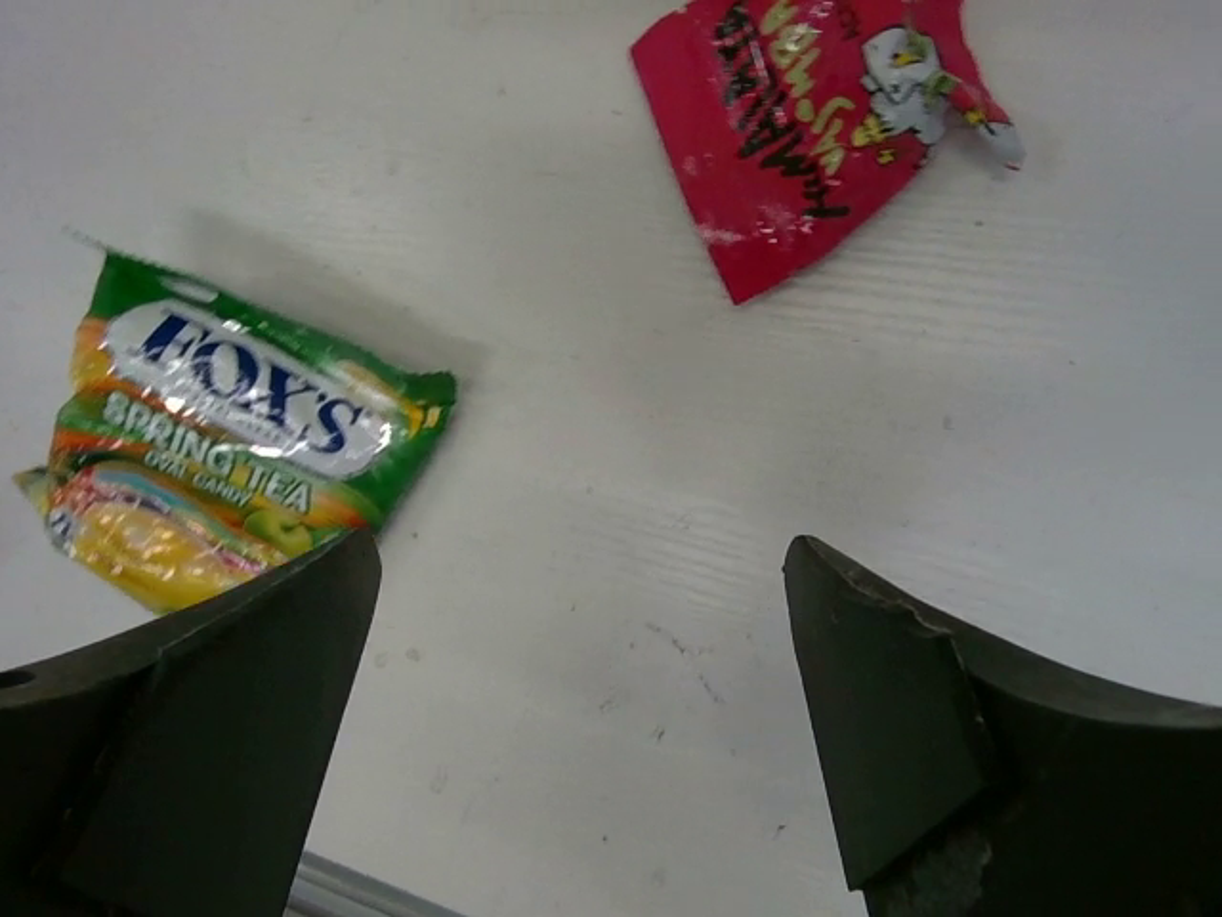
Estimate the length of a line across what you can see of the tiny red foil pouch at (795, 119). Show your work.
True size ≈ 8.3 cm
Opposite edges: (675, 169), (967, 48)
Apparent size = sqrt((967 - 675)^2 + (169 - 48)^2) = 316 px
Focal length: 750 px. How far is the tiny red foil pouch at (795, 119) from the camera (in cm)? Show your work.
Depth = focal length * true size / apparent size = 750 * 8.3 / 316 = 19.7 cm
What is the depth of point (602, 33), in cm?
23.3
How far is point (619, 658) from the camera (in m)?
0.265
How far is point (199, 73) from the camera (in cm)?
27.9
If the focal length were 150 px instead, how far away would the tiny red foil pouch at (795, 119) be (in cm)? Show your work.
Depth = focal length * true size / apparent size = 150 * 8.3 / 316 = 3.9 cm
